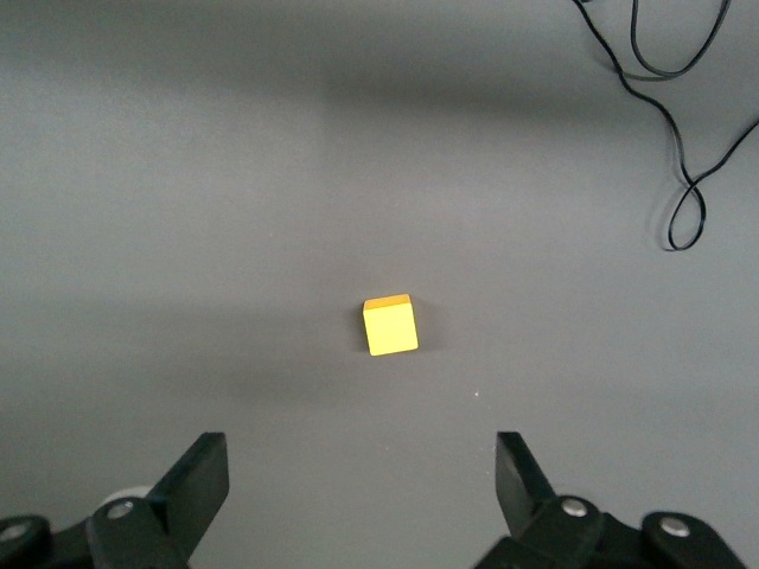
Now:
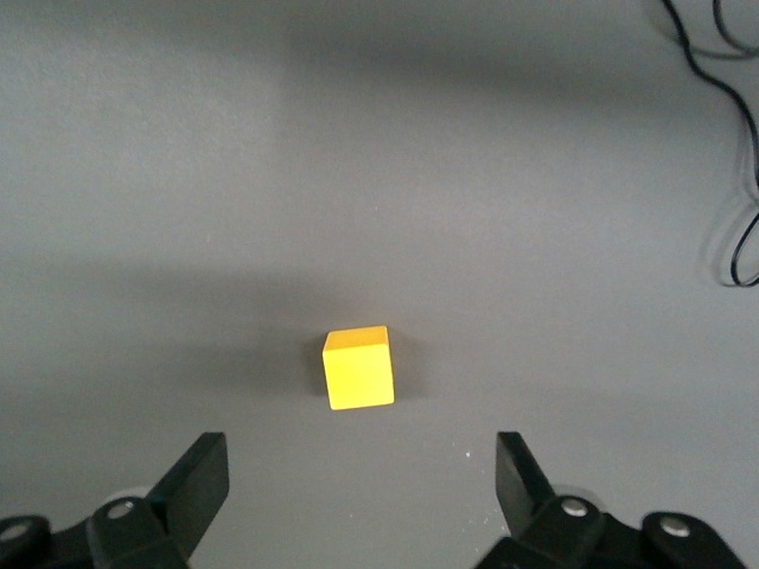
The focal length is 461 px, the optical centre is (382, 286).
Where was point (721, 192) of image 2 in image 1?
[657, 179]
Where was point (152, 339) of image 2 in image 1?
[229, 313]
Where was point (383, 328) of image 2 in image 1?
[406, 296]
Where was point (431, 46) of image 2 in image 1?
[431, 83]
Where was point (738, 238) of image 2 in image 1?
[672, 213]
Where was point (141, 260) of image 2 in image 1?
[221, 252]
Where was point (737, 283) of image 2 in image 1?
[675, 248]
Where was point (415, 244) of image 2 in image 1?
[427, 230]
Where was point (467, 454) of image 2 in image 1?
[476, 394]
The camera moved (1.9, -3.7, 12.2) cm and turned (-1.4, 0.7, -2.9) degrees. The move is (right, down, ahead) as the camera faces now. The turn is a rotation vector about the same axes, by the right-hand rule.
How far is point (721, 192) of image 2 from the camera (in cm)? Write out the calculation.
In image 1: (657, 179)
Lens distortion: small
With the camera's turn undone = (657, 179) rotated by (1.4, -0.7, 2.9) degrees = (656, 182)
Shift in x = 656 - 721 = -65 px
Pixels from centre = 656 - 382 = 274 px
Depth = (focal length · move right - pixels from centre · move ahead) / shift = (461 · 1.9 - 274 · 12.2) / (-65) = (875.9 - 3342.8) / (-65) = -2466.9 / (-65) = 38.0 cm
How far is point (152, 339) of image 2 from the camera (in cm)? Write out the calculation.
In image 1: (229, 313)
Lens distortion: small
With the camera's turn undone = (229, 313) rotated by (1.4, -0.7, 2.9) degrees = (222, 294)
Shift in x = 222 - 152 = 70 px
Pixels from centre = 222 - 382 = -160 px
Depth = (focal length · move right - pixels from centre · move ahead) / shift = (461 · 1.9 - (-160) · 12.2) / 70 = (875.9 - (-1952)) / 70 = 2827.9 / 70 = 40.4 cm
